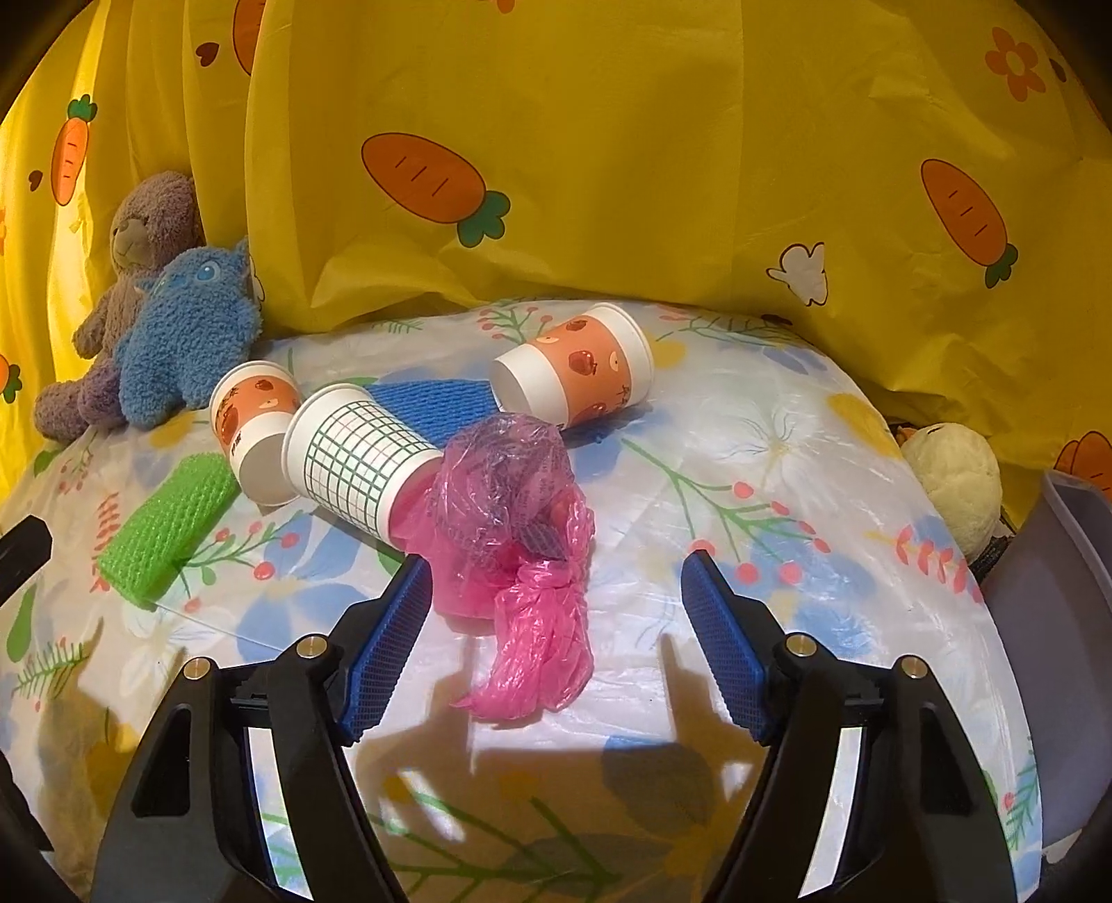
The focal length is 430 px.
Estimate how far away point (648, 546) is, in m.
0.201
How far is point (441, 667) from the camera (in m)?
0.155
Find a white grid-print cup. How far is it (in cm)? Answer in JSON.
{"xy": [349, 456], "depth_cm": 18.0}
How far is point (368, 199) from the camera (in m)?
0.340
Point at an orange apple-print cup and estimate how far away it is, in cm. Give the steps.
Location: (589, 368)
Endpoints: (550, 329), (596, 416)
Apparent span = sqrt((596 - 550)^2 + (416 - 329)^2) = 98 px
Actual span: about 5.7 cm
Depth = focal length * actual span / apparent span = 430 * 5.7 / 98 = 25.0 cm
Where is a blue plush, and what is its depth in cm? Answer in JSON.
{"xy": [199, 324], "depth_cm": 29.9}
